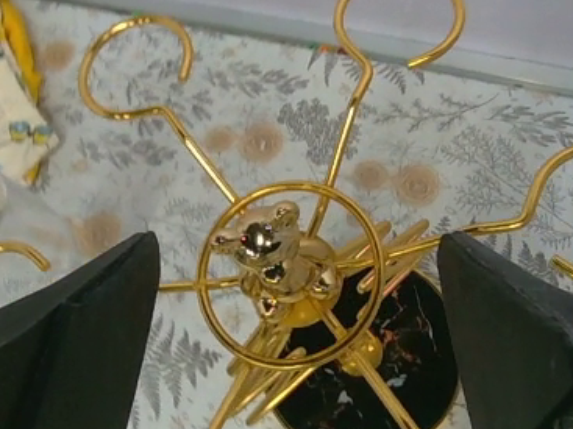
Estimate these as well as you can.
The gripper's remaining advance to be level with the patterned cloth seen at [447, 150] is 27.3 cm.
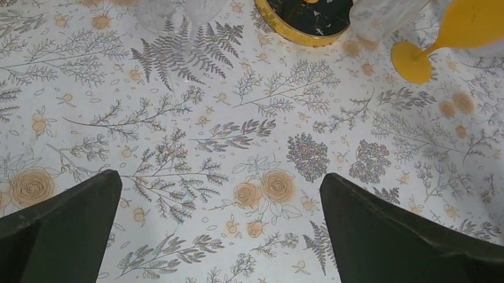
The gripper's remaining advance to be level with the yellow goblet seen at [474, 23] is 28.5 cm.
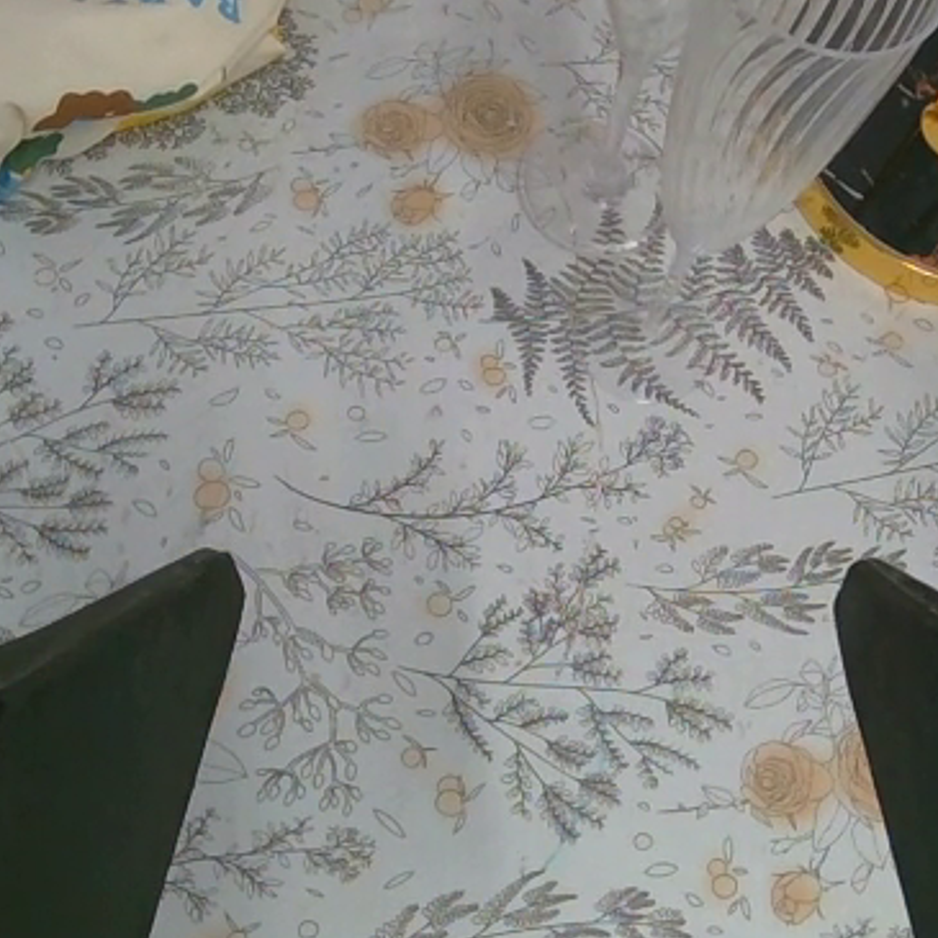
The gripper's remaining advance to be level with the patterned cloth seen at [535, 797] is 5.0 cm.
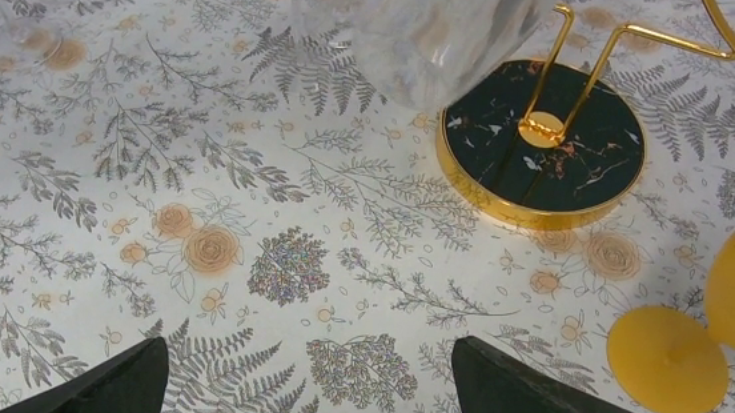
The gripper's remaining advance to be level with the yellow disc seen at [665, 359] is 9.6 cm.
